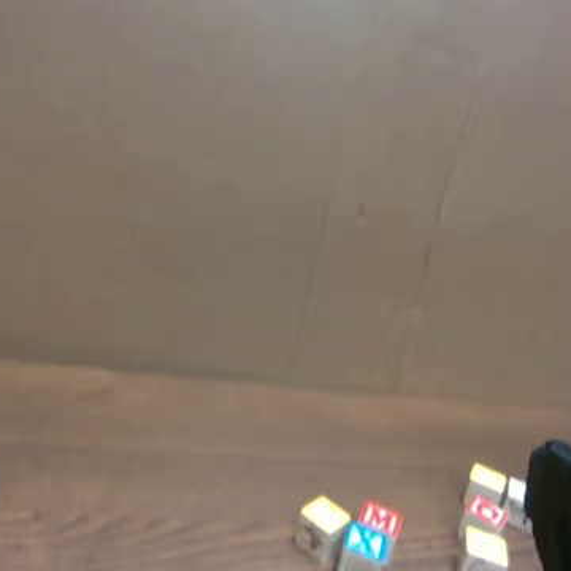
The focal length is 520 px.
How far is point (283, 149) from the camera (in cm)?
59.0
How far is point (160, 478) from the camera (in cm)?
45.6
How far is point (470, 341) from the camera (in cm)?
69.4
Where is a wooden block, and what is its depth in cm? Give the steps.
Location: (322, 522)
Endpoints: (298, 521), (342, 536)
Apparent size = sqrt((342 - 298)**2 + (536 - 521)**2) = 46 px
True size ~ 3.5 cm
Depth = focal length * true size / apparent size = 520 * 3.5 / 46 = 39.6 cm
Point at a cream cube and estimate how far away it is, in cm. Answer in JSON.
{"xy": [487, 482], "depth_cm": 47.5}
